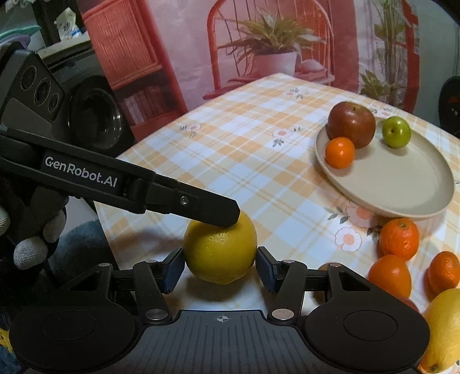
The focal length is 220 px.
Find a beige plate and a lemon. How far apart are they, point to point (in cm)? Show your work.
Beige plate: at (393, 178), depth ≈ 19.2 cm
Lemon: at (218, 255), depth ≈ 12.1 cm
Gap in the image plane ≈ 21.5 cm
Depth gap = 19.2 − 12.1 = 7.1 cm
Distance = √(gap in the image plane² + depth gap²) = √(21.5² + 7.1²) = 22.6 cm
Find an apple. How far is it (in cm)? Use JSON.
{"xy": [350, 120], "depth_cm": 20.7}
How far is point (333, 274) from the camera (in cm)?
7.8
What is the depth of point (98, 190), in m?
0.078
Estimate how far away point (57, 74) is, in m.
0.615
